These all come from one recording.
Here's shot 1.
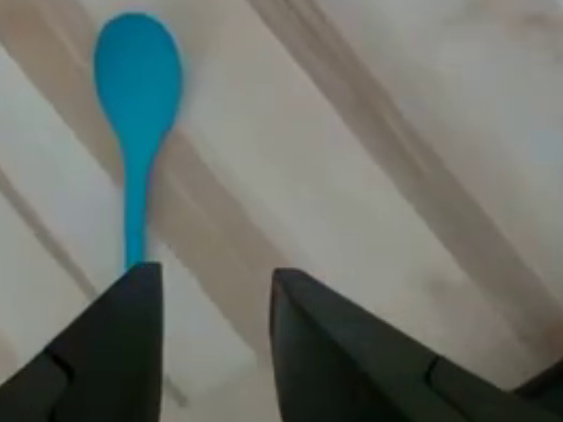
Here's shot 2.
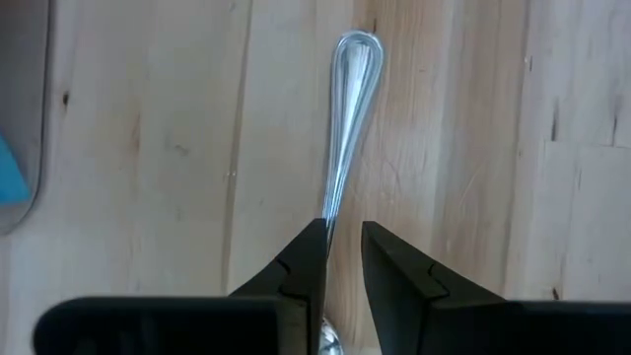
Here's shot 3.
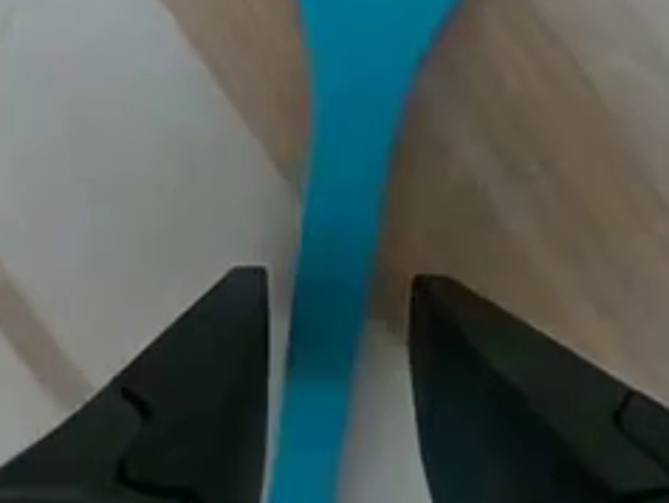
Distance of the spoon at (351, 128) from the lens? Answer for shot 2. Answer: 0.139 m.
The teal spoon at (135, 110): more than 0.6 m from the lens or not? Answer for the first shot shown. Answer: No.
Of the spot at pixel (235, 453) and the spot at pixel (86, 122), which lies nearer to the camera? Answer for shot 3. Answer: The spot at pixel (235, 453).
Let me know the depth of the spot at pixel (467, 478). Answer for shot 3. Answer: 0.088 m.
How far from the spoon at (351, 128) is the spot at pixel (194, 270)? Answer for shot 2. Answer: 0.092 m.
